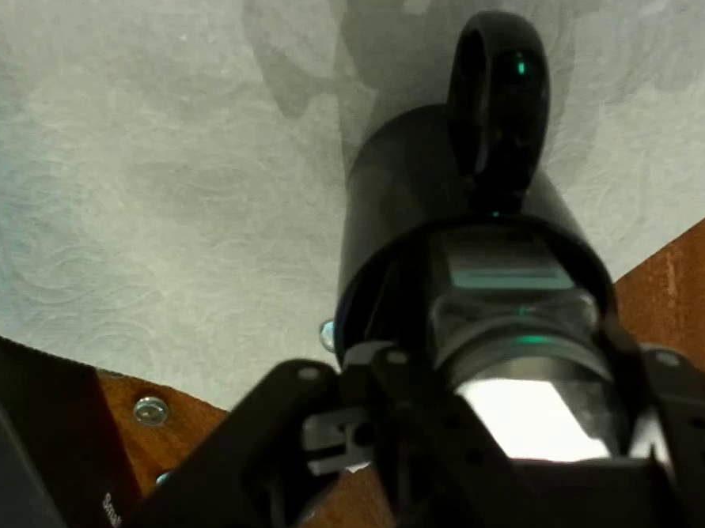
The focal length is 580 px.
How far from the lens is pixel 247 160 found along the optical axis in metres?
0.24

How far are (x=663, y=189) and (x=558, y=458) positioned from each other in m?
0.16

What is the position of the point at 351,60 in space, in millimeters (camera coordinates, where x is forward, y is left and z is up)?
(215, 0, 75)

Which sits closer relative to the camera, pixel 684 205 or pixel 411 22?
pixel 411 22

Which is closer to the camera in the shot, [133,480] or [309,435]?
[309,435]

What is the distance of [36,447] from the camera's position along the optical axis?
0.821ft

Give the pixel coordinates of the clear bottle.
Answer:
[514, 316]

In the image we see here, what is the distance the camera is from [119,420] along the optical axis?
321 mm

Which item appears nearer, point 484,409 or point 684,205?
point 484,409

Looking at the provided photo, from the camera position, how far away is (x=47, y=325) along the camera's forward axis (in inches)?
10.20

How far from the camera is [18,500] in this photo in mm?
258

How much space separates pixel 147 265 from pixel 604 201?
0.20 metres

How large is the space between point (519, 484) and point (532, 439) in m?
0.05

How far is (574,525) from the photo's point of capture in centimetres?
8.1

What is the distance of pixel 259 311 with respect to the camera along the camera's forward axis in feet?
0.91

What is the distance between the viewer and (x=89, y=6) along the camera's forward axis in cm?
20.8

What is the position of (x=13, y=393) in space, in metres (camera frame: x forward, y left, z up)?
(0.236, 0.133, -0.051)

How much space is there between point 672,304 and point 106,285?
26.6cm
